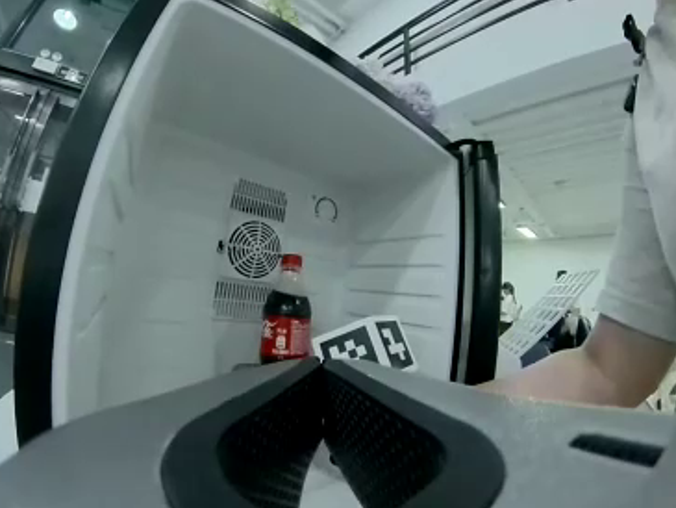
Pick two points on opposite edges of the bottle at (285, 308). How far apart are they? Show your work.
True span ≈ 5.7 cm
Opposite edges: (263, 308), (310, 308)
Apparent span = 310 - 263 = 47 px
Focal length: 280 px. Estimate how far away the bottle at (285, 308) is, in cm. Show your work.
Depth = focal length · true span / apparent span = 280 · 5.7 / 47 = 34.0 cm
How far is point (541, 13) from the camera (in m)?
1.450
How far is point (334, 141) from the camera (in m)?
0.359
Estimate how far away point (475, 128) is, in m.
2.433
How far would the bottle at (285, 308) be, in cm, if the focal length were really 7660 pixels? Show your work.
Depth = focal length · true span / apparent span = 7660 · 5.7 / 47 = 929.0 cm
